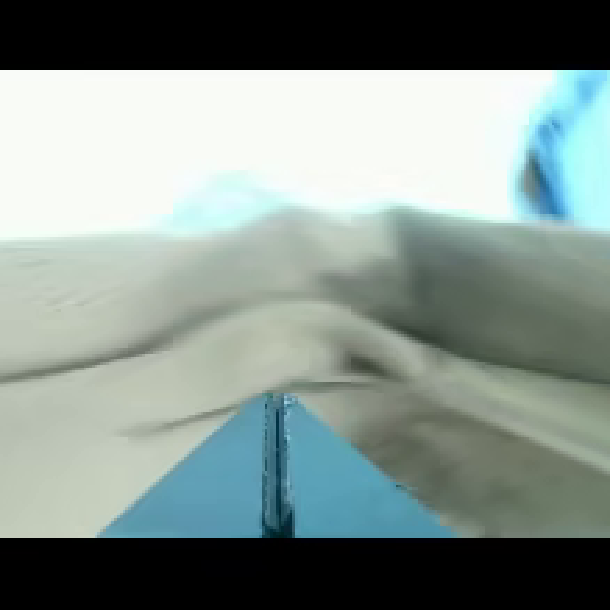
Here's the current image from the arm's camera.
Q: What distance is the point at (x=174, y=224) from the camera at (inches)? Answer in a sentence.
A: In camera coordinates, the point at (x=174, y=224) has a depth of 10.6 in.
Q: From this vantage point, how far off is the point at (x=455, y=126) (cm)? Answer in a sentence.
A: Looking through the camera, the point at (x=455, y=126) is about 37.9 cm away.
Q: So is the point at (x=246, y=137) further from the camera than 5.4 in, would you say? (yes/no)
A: Yes
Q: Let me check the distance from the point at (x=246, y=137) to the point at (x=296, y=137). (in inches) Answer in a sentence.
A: Between the point at (x=246, y=137) and the point at (x=296, y=137), the distance is 1.1 in.
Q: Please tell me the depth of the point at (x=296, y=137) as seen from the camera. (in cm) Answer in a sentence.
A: The z-distance from the camera to the point at (x=296, y=137) is 30.2 cm.
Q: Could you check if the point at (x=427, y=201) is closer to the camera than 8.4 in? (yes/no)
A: No
